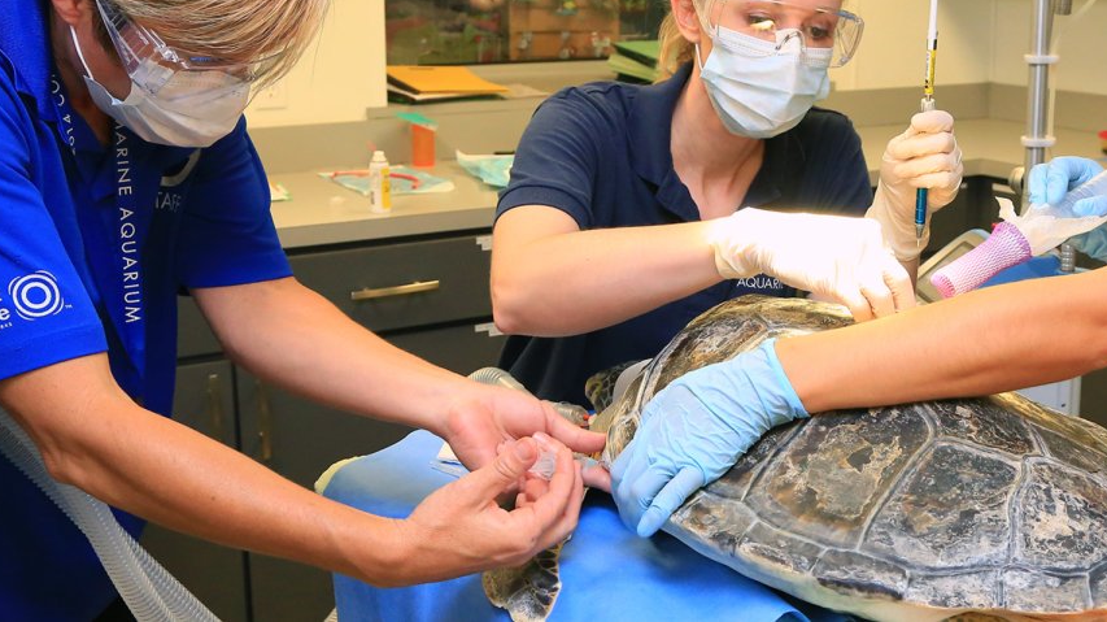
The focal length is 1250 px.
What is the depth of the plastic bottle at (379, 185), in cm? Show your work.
Edges: (378, 150), (381, 213)
Real span: about 13.5 cm
Span in pixels = sqrt((381 - 378)^2 + (213 - 150)^2) = 63 px
Distance = focal length * real span / span in pixels = 1250 * 13.5 / 63 = 267.9 cm
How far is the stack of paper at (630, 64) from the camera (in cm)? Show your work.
Edges: (607, 61), (658, 61)
Real span: about 14.0 cm
Span in pixels = 658 - 607 = 51 px
Distance = focal length * real span / span in pixels = 1250 * 14.0 / 51 = 343.1 cm
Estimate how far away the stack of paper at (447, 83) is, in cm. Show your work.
Edges: (388, 85), (507, 88)
Real span: about 32.0 cm
Span in pixels = sqrt((507 - 388)^2 + (88 - 85)^2) = 119 px
Distance = focal length * real span / span in pixels = 1250 * 32.0 / 119 = 336.1 cm
